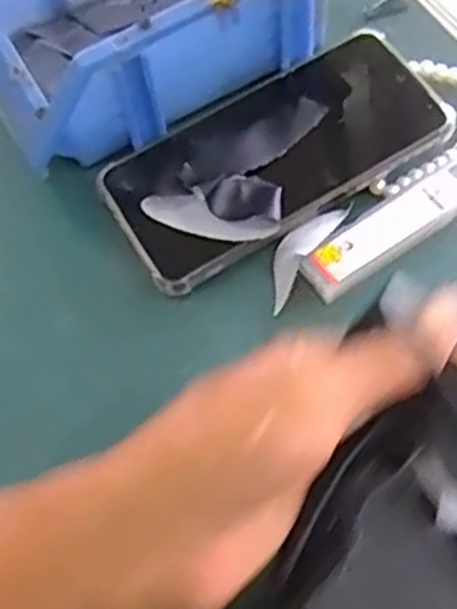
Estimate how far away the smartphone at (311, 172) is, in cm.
38.8
